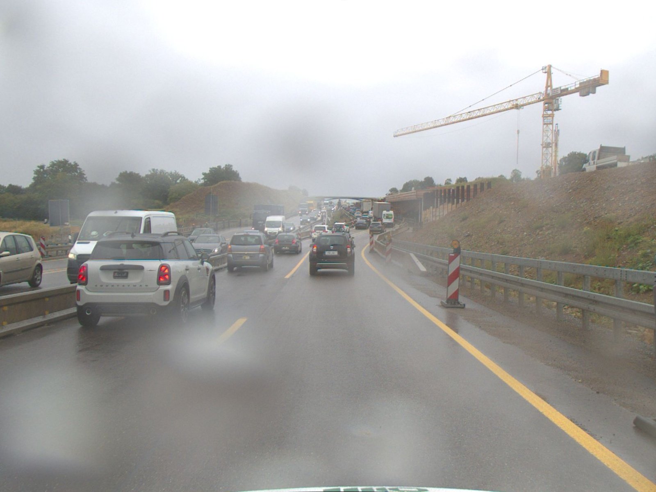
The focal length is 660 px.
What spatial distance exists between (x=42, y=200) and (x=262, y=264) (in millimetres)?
17511

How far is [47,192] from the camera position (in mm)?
10559

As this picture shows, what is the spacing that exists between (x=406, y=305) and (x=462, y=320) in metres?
1.33

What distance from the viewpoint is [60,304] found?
10.5 metres

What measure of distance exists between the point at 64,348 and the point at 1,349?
886 mm

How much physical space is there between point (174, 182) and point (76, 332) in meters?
2.76

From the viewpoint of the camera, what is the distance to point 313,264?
25283 millimetres

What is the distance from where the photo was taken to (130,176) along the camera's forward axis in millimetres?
10528

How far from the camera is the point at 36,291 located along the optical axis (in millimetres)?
10459

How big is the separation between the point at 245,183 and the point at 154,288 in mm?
17189

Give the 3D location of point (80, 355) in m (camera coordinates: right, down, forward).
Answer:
(-3.88, 1.64, 10.48)

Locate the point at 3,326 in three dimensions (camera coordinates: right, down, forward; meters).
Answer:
(-4.86, 1.15, 10.03)

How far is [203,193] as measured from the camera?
10784mm

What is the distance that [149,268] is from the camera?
10.6 m

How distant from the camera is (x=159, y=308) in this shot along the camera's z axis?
10.5 meters

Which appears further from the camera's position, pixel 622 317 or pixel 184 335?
pixel 184 335

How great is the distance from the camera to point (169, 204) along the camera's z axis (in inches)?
422

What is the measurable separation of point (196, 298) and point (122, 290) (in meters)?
2.25

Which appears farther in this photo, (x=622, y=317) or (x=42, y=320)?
(x=42, y=320)

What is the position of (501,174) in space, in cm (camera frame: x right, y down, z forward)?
(400, -156, 1517)
